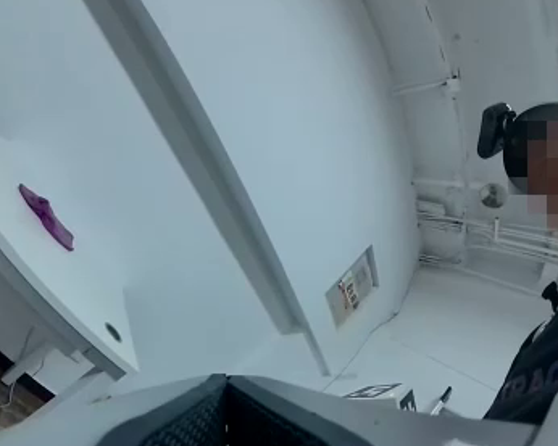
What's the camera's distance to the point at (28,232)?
About 0.38 metres
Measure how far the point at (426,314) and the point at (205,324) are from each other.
About 1.93 metres
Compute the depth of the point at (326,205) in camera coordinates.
About 1.42 metres
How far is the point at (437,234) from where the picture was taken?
About 2.17 metres
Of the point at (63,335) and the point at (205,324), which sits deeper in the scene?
The point at (205,324)
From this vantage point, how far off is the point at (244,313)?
About 1.32 metres
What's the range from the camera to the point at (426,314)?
About 2.01 metres
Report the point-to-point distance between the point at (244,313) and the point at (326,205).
About 0.77 metres
